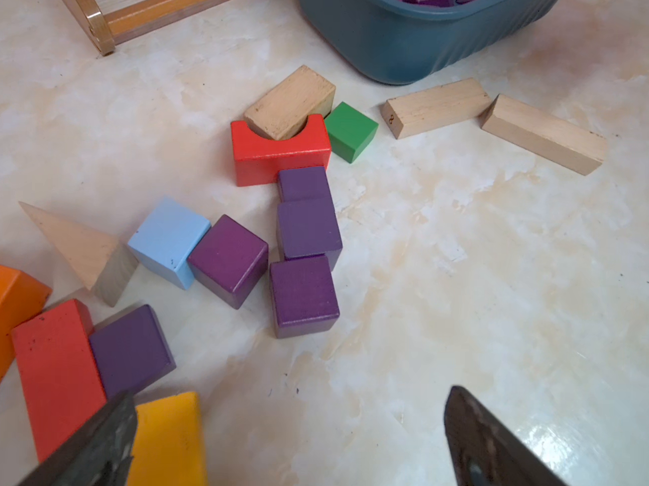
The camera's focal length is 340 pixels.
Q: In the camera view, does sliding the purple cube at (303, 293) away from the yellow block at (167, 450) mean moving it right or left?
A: right
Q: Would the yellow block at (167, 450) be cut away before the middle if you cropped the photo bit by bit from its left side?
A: yes
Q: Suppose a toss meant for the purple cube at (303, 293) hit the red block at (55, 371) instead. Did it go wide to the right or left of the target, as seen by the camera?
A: left
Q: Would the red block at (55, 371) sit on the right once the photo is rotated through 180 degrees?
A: yes
